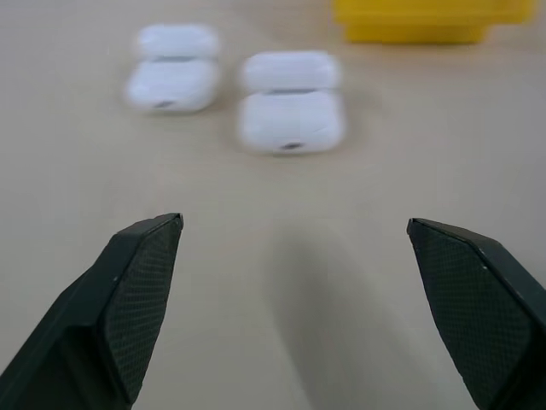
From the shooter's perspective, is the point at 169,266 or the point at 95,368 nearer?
the point at 95,368

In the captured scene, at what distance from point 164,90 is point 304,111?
8.2cm

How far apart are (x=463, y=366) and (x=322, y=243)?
58 mm

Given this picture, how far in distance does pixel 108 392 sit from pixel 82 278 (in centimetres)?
2.2

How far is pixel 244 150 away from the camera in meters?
0.17

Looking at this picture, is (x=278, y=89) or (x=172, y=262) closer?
(x=172, y=262)

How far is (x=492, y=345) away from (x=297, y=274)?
0.199 feet

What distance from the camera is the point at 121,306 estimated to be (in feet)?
0.21

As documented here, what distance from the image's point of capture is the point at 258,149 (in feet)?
0.53

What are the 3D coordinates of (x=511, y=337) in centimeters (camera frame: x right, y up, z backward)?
(4.3, -2.4, -6.0)

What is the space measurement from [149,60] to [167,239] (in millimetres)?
167

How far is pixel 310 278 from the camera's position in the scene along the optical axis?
11.2 cm

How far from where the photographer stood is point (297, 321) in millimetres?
107

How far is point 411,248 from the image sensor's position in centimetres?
10.7

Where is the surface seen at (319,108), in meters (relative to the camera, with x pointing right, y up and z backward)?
(0.025, 0.051, -0.177)

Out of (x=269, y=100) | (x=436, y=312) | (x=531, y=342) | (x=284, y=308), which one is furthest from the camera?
(x=269, y=100)

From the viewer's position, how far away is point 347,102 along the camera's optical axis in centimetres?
18.3

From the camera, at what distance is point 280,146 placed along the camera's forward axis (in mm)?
159

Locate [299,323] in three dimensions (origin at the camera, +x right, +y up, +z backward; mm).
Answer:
(9, -37, -107)

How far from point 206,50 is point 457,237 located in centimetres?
16.9

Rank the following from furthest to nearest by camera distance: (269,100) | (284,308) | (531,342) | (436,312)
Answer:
(269,100)
(284,308)
(436,312)
(531,342)

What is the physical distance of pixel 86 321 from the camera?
0.06 m

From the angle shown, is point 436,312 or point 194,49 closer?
point 436,312
